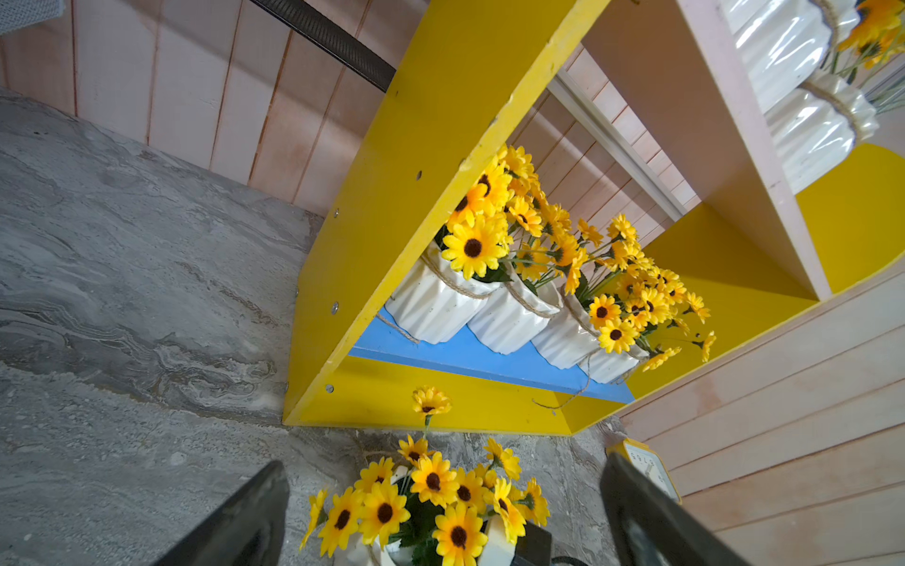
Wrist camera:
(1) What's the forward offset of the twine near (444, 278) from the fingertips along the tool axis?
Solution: approximately 17.0 centimetres
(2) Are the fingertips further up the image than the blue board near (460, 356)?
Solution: no
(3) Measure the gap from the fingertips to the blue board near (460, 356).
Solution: approximately 22.2 centimetres
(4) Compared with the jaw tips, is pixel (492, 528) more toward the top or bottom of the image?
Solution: bottom
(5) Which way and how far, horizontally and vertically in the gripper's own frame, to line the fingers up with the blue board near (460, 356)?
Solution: right: 1.5 centimetres and down: 11.1 centimetres
